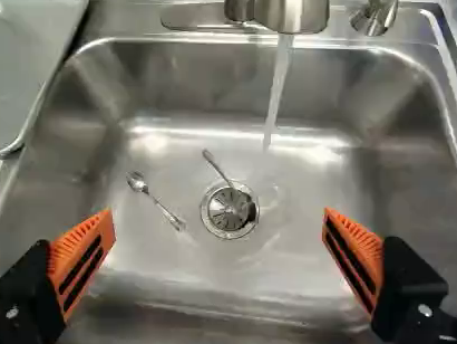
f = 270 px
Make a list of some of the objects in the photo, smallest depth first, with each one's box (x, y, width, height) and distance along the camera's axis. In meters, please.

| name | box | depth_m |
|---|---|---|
| silver spoon | [202, 149, 55, 79] | 0.511 |
| silver spoon | [127, 171, 59, 60] | 0.529 |

